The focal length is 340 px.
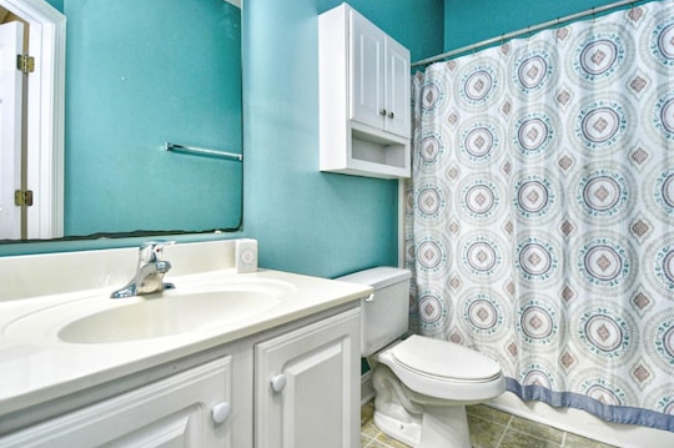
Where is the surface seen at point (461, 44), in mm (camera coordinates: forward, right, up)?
(2420, 932, 1345)

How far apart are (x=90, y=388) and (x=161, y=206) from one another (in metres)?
0.66

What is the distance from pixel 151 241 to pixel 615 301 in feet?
5.97

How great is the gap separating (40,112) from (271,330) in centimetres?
77

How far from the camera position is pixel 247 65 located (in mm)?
1247

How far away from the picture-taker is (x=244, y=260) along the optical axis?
3.84 ft

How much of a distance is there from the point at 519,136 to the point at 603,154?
0.35 meters

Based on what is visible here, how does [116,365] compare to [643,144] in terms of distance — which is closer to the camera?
[116,365]

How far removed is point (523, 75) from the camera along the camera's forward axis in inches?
62.9

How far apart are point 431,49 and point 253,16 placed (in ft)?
4.98

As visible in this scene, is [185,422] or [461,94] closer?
[185,422]

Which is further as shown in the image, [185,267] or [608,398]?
[608,398]

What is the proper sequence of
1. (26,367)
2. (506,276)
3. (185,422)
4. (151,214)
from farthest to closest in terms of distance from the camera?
(506,276) → (151,214) → (185,422) → (26,367)

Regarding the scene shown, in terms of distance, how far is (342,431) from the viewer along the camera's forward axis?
952 millimetres

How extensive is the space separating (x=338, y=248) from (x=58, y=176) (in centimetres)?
108

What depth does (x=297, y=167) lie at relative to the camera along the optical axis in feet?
4.65

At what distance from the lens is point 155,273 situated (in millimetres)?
917

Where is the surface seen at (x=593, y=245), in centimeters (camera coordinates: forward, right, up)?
(146, 115, -9)

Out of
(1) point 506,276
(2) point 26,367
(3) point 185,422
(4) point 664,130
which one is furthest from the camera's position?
(1) point 506,276

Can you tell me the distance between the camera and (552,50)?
5.01 feet

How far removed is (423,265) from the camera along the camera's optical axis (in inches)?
77.2

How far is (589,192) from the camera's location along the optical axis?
1.47 meters

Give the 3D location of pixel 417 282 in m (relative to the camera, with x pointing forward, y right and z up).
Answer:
(1.99, 0.48, -0.34)
